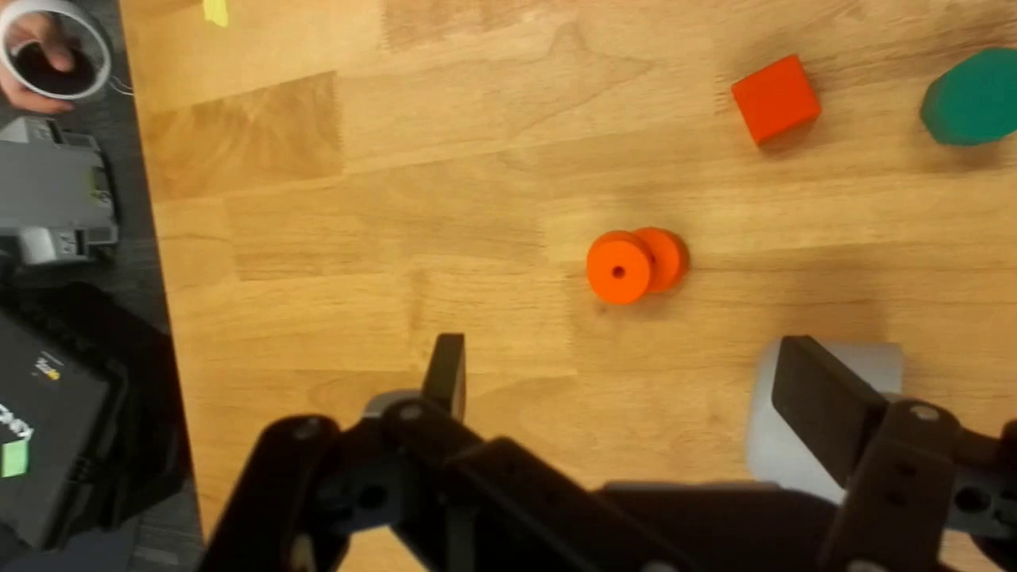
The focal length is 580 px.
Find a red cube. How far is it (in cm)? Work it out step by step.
Location: (775, 99)
Edge pixels: (762, 69), (790, 130)
Apparent size = √((790 - 762)² + (130 - 69)²) = 67 px
Actual size ≈ 3.4 cm
Depth = focal length · actual size / apparent size = 580 · 3.4 / 67 = 29.4 cm
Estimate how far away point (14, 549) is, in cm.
130.6
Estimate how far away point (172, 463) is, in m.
1.527
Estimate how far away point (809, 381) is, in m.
0.143
